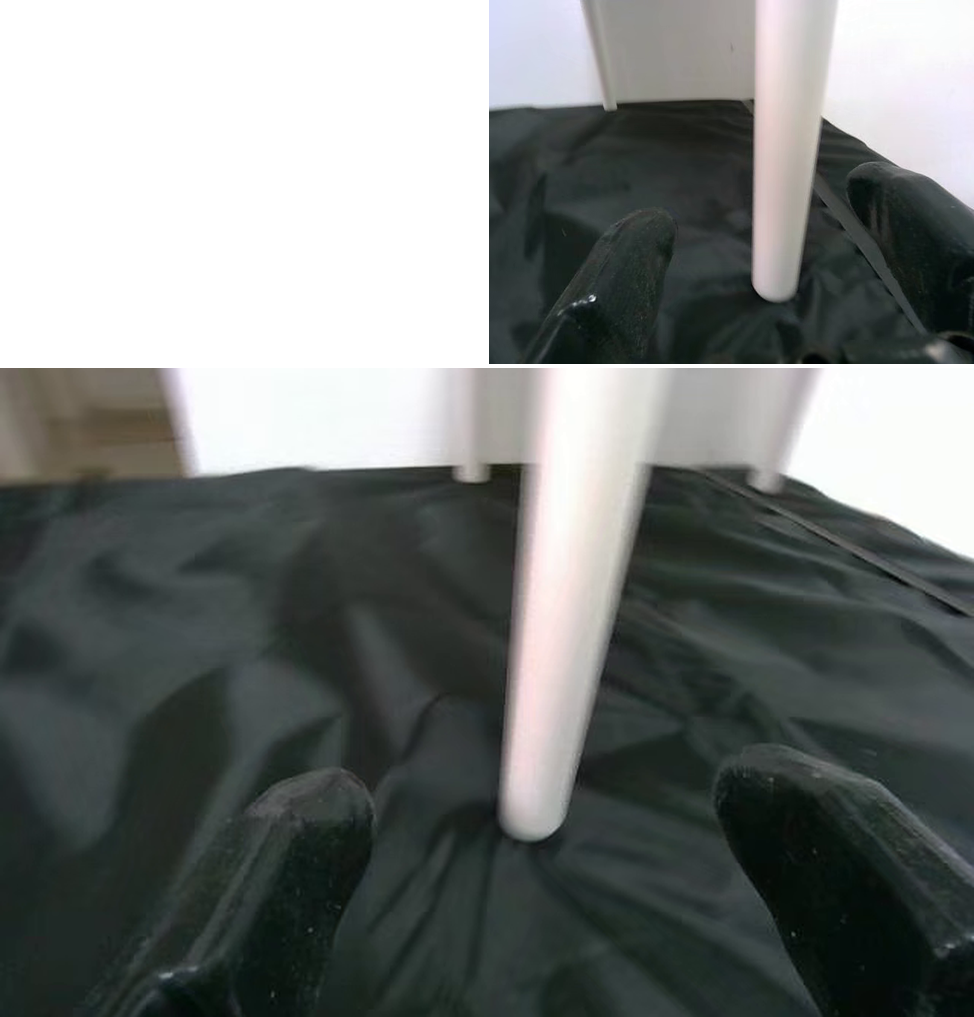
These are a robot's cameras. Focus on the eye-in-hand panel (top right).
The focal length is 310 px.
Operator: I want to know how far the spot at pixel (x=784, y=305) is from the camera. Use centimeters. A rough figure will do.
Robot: 17 cm.
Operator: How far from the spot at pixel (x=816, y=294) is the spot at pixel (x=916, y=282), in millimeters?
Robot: 118 mm.
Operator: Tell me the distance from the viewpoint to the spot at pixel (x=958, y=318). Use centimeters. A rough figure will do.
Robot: 6 cm.
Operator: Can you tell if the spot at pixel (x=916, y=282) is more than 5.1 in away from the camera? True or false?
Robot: False.
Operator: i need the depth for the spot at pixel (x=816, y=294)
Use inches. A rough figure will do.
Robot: 7 in.
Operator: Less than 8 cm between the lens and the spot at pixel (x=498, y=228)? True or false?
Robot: False.
